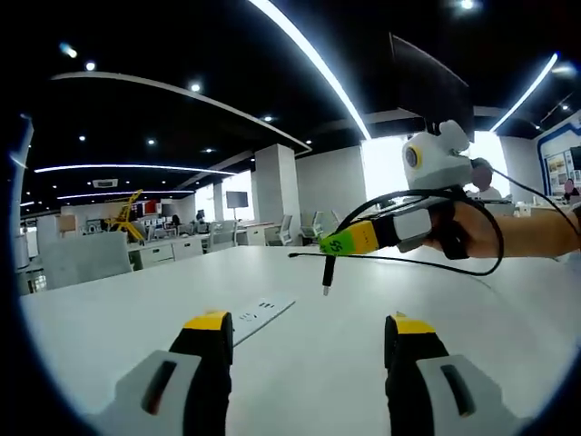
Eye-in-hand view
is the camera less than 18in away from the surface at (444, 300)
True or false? True.
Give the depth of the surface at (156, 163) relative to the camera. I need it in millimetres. 3882mm.
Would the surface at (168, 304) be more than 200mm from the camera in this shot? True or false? True.
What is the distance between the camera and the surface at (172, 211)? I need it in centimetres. 424.6cm.
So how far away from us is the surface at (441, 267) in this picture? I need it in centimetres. 32.5cm.
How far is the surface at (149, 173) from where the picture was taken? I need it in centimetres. 413.5cm.
